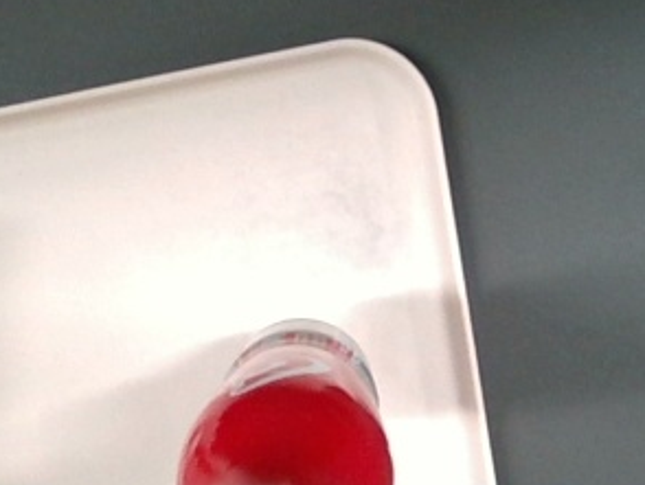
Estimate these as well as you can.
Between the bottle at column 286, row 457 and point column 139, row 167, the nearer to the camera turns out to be the bottle at column 286, row 457.
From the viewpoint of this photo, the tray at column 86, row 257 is 36 centimeters away.
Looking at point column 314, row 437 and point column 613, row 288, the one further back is point column 613, row 288.
